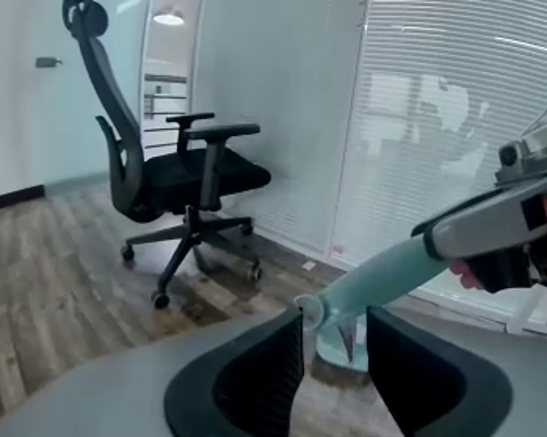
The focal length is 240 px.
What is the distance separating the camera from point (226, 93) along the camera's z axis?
4.212 feet

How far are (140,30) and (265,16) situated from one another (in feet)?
5.150

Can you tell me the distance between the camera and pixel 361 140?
87.9 cm

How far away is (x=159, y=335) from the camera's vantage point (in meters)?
0.789

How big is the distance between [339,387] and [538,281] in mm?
662

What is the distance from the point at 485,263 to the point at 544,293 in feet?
3.292

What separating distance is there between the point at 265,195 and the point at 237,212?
28.4cm

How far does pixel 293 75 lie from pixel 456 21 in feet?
2.364

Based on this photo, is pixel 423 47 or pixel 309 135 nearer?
pixel 423 47

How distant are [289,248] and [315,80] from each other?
85.7 centimetres

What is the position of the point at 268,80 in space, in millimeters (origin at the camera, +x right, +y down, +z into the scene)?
(-48, -677, 1075)

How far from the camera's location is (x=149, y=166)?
104.4 cm

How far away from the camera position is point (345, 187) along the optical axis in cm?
99.2

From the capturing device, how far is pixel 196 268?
1134mm

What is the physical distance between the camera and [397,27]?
0.637m

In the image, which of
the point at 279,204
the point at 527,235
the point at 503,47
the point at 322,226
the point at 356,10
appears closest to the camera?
the point at 527,235

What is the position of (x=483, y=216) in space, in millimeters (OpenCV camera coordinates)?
(118, 2, 102)

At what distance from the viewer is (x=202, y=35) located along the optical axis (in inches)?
50.46

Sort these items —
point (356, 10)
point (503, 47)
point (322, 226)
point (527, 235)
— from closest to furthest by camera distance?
point (527, 235)
point (503, 47)
point (356, 10)
point (322, 226)

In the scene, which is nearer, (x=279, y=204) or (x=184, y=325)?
(x=184, y=325)

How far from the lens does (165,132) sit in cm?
257.4

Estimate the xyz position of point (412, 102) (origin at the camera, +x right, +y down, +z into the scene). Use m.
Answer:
(0.497, -0.429, 0.704)

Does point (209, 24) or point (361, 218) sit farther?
point (209, 24)
